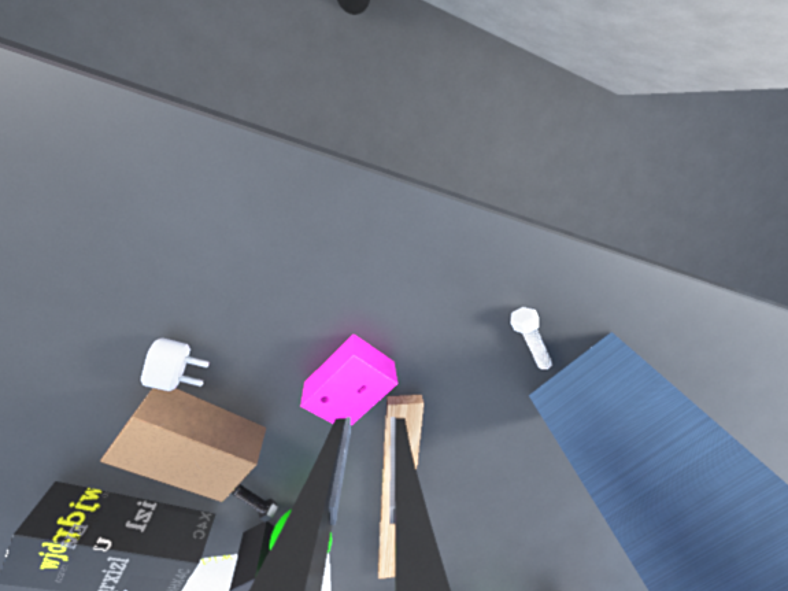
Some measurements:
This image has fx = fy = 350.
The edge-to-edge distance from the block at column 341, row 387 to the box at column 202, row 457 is 60 millimeters.
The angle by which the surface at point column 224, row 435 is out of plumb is 0 degrees.
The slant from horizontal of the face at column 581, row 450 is 90 degrees.
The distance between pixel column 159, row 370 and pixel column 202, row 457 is 75 millimeters.
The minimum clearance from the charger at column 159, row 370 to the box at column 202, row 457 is 7 millimeters.
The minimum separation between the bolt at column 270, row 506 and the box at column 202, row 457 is 24 millimeters.
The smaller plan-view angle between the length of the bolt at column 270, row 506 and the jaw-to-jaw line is 56 degrees.
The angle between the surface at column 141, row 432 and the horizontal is 0 degrees.
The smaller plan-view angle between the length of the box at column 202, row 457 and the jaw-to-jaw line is 40 degrees.
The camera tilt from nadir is 30 degrees.
